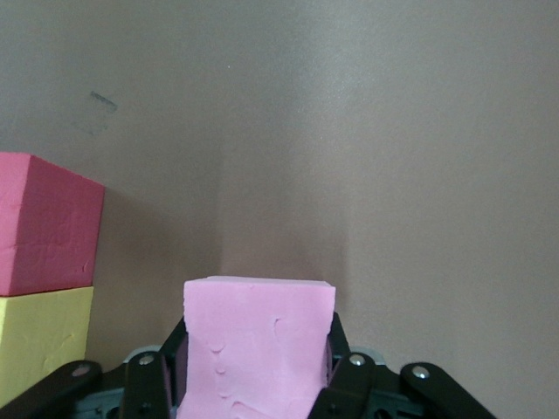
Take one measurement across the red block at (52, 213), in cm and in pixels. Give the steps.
Real size ≈ 6.0 cm
Opposite edges: (52, 163), (52, 291)
Size in pixels = 291 − 163 = 128 px
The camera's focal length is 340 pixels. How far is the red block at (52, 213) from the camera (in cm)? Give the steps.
Depth = focal length × real size / size in pixels = 340 × 6.0 / 128 = 15.9 cm
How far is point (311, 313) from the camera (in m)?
0.135
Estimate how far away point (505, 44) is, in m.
0.213
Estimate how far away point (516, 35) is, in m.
0.213
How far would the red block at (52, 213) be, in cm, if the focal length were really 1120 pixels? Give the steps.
Depth = focal length × real size / size in pixels = 1120 × 6.0 / 128 = 52.5 cm
